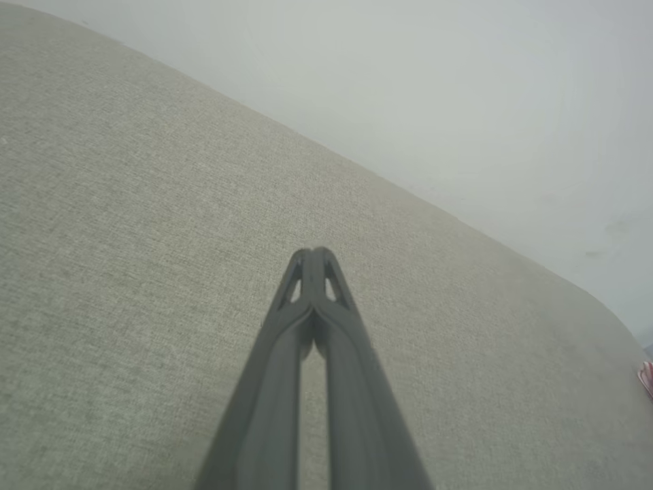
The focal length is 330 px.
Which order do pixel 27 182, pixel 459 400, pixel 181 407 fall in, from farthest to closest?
1. pixel 459 400
2. pixel 27 182
3. pixel 181 407

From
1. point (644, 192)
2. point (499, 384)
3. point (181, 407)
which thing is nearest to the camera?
point (181, 407)

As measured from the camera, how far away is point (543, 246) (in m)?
0.760

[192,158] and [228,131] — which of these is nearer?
[192,158]

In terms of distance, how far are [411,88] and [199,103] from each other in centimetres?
36.5

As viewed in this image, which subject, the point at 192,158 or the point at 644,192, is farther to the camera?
the point at 644,192

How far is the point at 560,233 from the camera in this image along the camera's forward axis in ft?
2.412

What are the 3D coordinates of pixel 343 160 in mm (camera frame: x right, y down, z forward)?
(21, -111, 431)

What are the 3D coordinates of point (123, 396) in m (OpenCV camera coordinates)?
(-0.091, 0.068, 0.149)

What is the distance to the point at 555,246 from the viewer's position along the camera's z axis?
75.8cm

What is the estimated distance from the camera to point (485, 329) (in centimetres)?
31.6

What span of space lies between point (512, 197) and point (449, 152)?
6.90 inches

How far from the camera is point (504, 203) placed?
692 mm

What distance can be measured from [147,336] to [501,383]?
0.266 m

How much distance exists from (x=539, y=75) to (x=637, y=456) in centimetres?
53.7

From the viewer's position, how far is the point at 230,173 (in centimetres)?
28.8

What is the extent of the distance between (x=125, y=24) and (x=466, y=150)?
62.5cm

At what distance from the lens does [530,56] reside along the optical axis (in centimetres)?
51.9

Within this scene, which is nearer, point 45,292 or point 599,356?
point 45,292

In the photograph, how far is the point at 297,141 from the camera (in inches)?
15.88

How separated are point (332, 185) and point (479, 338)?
8.14 inches

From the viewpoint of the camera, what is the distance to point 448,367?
0.259 m

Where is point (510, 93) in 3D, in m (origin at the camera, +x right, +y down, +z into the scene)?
(0.312, -0.258, 0.556)
